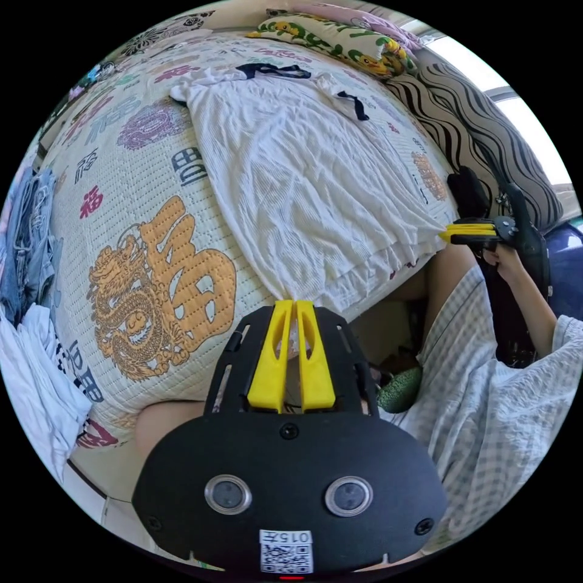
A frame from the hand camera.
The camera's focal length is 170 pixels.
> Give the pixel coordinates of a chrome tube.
I don't see any chrome tube in this image.
> Is the white t-shirt near (303, 183) at less than 4.8 inches from the camera? True or false?
False
> Which sits further from the lens, the spot at pixel (279, 144) or the bedspread near (152, 267)? Reply in plain English.
In this photo, of the bedspread near (152, 267) and the spot at pixel (279, 144), the more distant one is the spot at pixel (279, 144).
